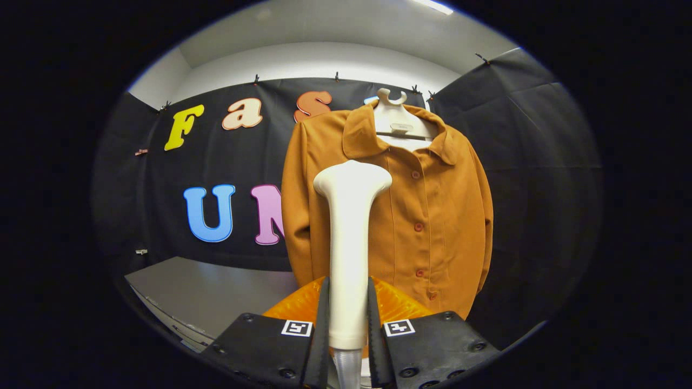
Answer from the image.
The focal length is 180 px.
How far off is the spot at (410, 124) from the spot at (326, 255)? Measure in inches.
=> Estimated: 13.4 in.
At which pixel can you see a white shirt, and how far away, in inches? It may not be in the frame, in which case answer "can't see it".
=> can't see it
Depth of the spot at (239, 255) from the viewer? Measure in inches.
=> It's about 28.6 in away.
Could you estimate how far the orange shirt is from the camera? Measure in inches. It may not be in the frame, in which case answer "can't see it".
=> That's 11.9 in.
Let me know the depth of the white garment steamer. Measure in inches. It may not be in the frame, in which case answer "can't see it".
=> Roughly 5.3 in.
